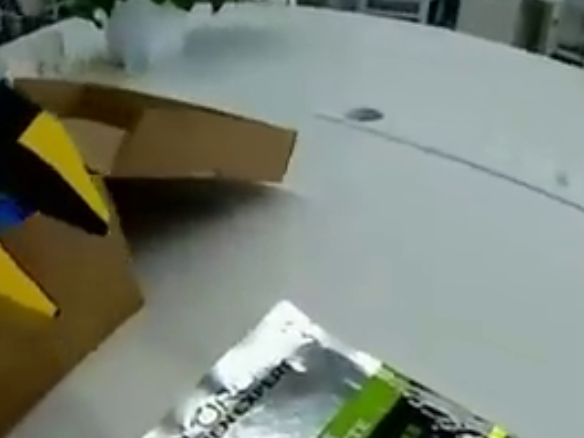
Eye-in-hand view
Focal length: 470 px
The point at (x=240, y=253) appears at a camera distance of 12.0 inches.
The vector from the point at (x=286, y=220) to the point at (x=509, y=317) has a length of 6.5 inches.
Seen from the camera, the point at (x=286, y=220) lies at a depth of 13.1 inches.
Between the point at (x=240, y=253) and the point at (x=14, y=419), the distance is 6.8 inches.
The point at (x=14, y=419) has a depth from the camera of 8.0 inches.
